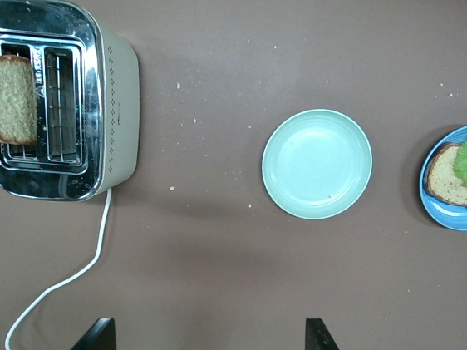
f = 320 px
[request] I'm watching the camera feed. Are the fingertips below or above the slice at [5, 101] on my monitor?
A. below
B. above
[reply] A
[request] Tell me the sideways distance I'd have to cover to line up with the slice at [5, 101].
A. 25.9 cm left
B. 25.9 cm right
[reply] A
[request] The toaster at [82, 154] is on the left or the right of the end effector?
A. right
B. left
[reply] B
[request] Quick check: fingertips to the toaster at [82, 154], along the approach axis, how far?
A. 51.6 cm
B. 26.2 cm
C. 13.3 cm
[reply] B
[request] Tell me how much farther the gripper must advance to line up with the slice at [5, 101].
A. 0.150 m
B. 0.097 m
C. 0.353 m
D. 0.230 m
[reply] D
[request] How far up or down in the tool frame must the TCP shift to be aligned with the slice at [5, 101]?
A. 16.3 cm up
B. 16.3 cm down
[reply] A
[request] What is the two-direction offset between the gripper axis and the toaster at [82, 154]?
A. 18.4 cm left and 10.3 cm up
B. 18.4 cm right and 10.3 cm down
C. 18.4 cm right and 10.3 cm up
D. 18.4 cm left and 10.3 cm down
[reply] A
